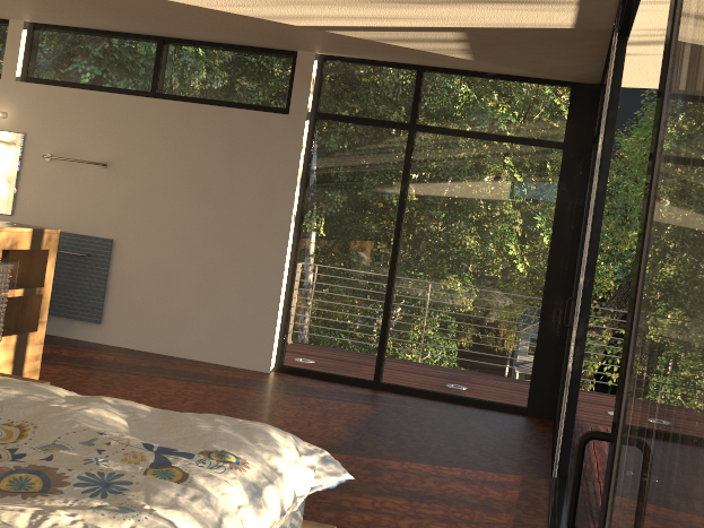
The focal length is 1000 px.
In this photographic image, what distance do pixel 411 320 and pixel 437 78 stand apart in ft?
6.04

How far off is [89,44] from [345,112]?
2.20 m

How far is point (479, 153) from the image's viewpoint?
24.4 ft

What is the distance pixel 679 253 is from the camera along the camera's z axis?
100 cm

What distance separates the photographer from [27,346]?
212 inches

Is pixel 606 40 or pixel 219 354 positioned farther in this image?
pixel 219 354

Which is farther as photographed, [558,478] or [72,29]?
[72,29]

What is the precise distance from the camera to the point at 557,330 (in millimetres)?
7338

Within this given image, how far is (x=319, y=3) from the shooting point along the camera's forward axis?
15.7 feet

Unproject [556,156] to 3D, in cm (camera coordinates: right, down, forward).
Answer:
(151, -79, 733)

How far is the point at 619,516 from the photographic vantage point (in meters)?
1.26

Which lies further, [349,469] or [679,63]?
[349,469]

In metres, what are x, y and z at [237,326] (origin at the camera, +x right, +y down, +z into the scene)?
(-0.88, 0.47, 7.74)

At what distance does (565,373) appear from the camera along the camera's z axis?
5949 mm

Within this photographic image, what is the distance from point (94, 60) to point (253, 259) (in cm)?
211

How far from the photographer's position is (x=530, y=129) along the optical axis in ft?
24.2

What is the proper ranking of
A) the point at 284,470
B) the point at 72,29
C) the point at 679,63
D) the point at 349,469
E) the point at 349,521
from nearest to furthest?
the point at 679,63 → the point at 284,470 → the point at 349,521 → the point at 349,469 → the point at 72,29

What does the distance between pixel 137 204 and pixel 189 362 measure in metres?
1.32

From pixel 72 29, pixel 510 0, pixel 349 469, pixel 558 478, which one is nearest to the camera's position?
pixel 510 0

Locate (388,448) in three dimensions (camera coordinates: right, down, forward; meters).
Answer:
(0.20, 1.04, 5.71)

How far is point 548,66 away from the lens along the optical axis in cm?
652

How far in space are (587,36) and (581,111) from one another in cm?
172

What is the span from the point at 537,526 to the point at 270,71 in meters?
4.42
